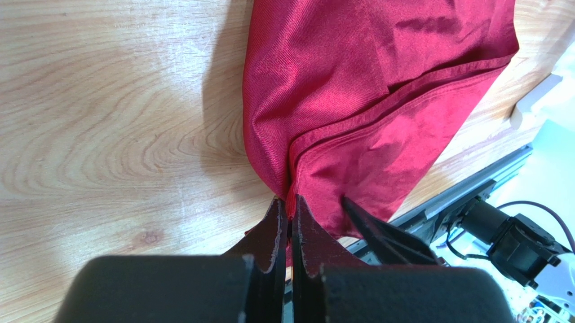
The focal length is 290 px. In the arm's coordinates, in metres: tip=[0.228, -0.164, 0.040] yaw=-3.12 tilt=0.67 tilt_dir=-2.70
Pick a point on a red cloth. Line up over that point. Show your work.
Red cloth: at (372, 72)
Going straight down, the gripper lands at: (267, 179)
Error right in the picture ≈ 0.083 m
Error up in the picture ≈ 0.044 m
Picture right, in the arm's axes = (cos(yaw), sin(yaw)) = (cos(-3.12), sin(-3.12)) = (-1.000, -0.022)
Picture up, in the arm's axes = (-sin(yaw), cos(yaw)) = (0.022, -1.000)
Move = error right * picture right + error up * picture up = 0.083 * (-1.000, -0.022) + 0.044 * (0.022, -1.000) = (-0.082, -0.046) m
Goal = tip + move = (0.228, -0.164) + (-0.082, -0.046) = (0.146, -0.210) m
Distance to move = sqrt((-0.082)^2 + (-0.046)^2) = 0.094 m
Lined up already (within 0.02 m)? 0.094 >= 0.02, so no
